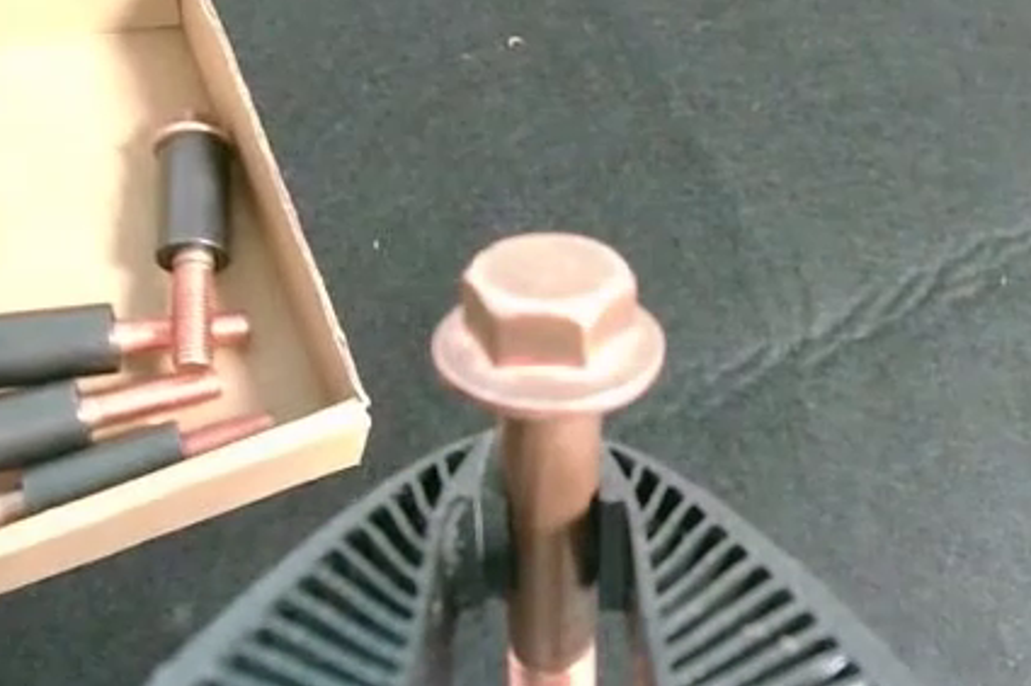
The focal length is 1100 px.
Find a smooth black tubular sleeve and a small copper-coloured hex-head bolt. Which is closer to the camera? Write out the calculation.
Smooth black tubular sleeve: pixel (13, 350), depth ≈ 26.5 cm
Small copper-coloured hex-head bolt: pixel (190, 149), depth ≈ 29.8 cm
Compare the depths: 26.5 < 29.8
Closer to the camera: smooth black tubular sleeve
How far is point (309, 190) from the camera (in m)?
0.321
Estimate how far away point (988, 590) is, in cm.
32.2
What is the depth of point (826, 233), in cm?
36.5
